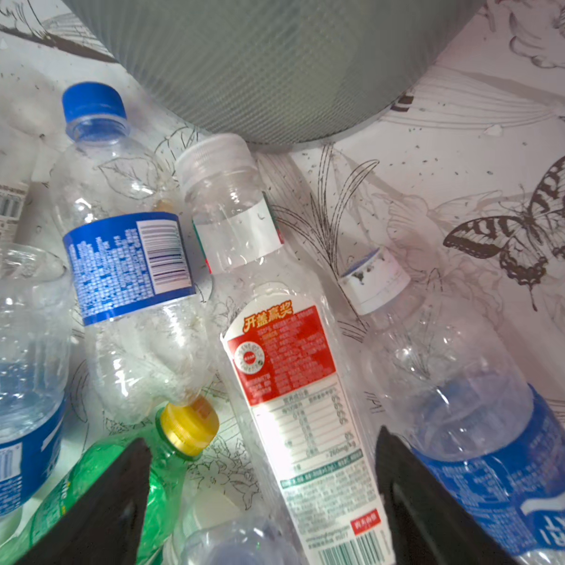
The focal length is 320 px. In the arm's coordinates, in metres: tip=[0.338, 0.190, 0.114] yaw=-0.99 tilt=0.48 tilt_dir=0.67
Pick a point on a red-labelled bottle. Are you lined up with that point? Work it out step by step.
Red-labelled bottle: pixel (283, 373)
Spot straight below the gripper: (268, 405)
Gap right in the image ≈ 0.006 m
Gap up in the image ≈ 0.013 m
Image right, in the arm's axes = (cos(yaw), sin(yaw)) = (cos(-0.99), sin(-0.99)) = (0.549, -0.836)
Image up, in the arm's axes = (-sin(yaw), cos(yaw)) = (0.836, 0.549)
Move = gap right × image right + gap up × image up = 0.006 × (0.549, -0.836) + 0.013 × (0.836, 0.549) = (0.014, 0.002) m
Target = tip + move = (0.338, 0.190) + (0.014, 0.002) = (0.352, 0.192) m
Length of the move = √(0.014² + 0.002²) = 0.014 m
Lined up (within 0.02 m)? 0.014 < 0.02, so yes
